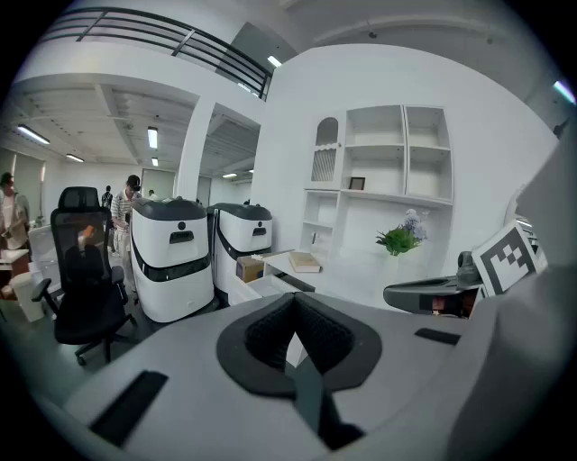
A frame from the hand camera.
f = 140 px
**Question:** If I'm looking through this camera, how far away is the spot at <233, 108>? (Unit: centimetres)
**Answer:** 137.2 centimetres

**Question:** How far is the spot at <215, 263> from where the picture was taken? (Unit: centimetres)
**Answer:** 118.3 centimetres

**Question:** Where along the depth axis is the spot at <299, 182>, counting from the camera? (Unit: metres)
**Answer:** 1.369 metres

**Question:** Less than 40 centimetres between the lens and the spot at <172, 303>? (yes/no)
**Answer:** no

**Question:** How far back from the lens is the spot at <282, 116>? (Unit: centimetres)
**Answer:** 147.6 centimetres

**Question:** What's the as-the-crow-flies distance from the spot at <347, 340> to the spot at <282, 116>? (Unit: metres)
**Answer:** 2.093 metres

